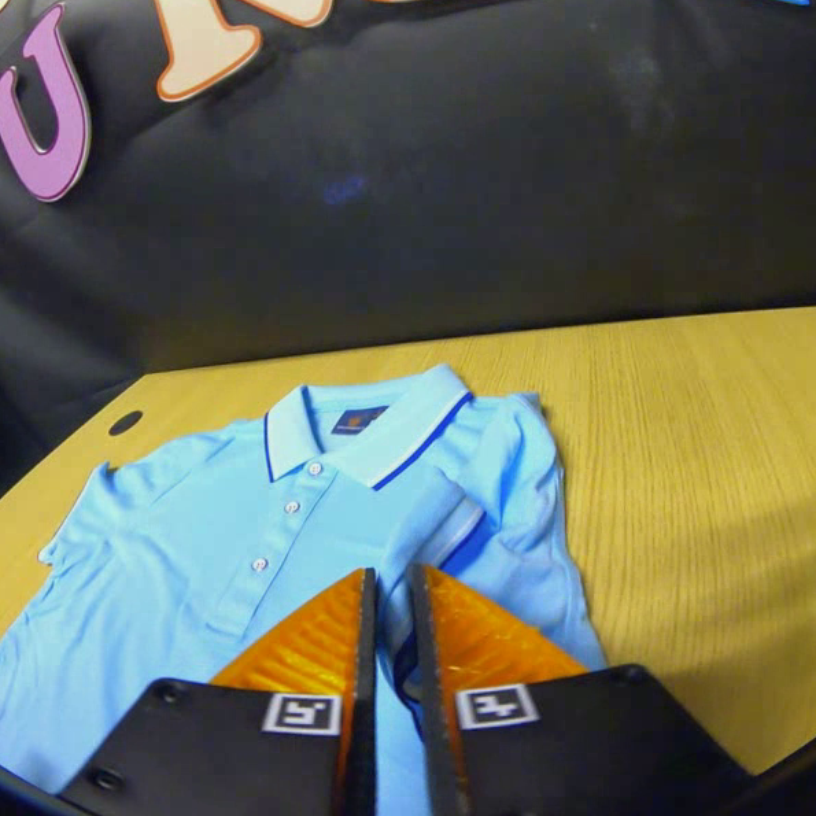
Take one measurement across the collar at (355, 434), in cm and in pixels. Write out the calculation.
True span ≈ 13.7 cm
Endpoints: (266, 448), (447, 420)
Apparent span = sqrt((447 - 266)^2 + (448 - 420)^2) = 183 px
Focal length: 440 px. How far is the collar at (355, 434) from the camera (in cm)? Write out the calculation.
Depth = focal length * true span / apparent span = 440 * 13.7 / 183 = 32.9 cm
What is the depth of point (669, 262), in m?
0.304
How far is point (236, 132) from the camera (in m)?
0.317
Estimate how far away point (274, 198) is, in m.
0.357
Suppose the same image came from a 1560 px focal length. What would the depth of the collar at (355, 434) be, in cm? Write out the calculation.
Depth = focal length * true span / apparent span = 1560 * 13.7 / 183 = 116.8 cm
